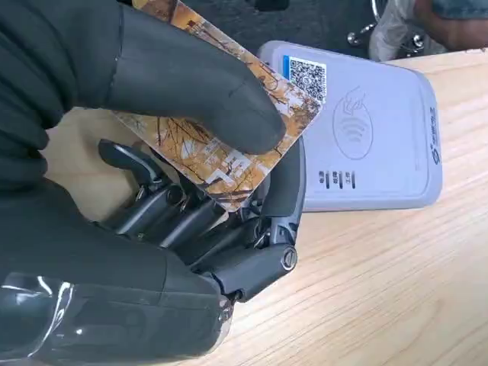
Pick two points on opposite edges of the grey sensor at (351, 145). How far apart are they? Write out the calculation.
Real size ~ 8.2 cm
Edge pixels: (348, 55), (354, 209)
Size in pixels = sqrt((354 - 348)**2 + (209 - 55)**2) = 154 px
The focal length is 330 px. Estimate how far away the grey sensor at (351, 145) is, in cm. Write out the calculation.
Distance from the camera = focal length * real size / size in pixels = 330 * 8.2 / 154 = 17.6 cm
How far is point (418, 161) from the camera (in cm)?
19.2
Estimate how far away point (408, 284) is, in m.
0.221
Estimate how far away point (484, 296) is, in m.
0.254
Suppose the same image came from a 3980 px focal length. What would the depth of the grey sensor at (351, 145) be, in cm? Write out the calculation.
Distance from the camera = focal length * real size / size in pixels = 3980 * 8.2 / 154 = 211.9 cm
